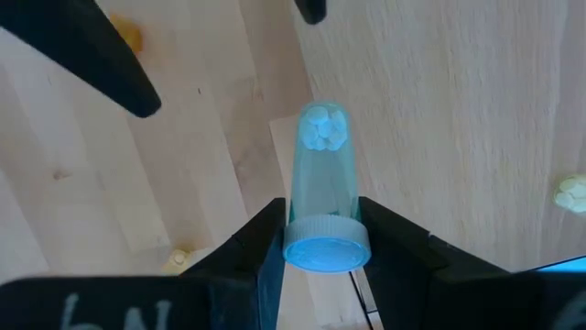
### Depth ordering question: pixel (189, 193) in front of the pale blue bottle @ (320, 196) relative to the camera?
no

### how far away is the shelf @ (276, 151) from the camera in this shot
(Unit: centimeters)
around 31.5 cm

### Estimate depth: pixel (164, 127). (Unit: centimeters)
around 30.5 cm

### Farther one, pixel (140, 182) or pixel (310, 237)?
pixel (140, 182)

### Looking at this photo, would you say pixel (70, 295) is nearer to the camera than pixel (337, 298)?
yes

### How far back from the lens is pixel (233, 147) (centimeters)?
around 31.2 cm

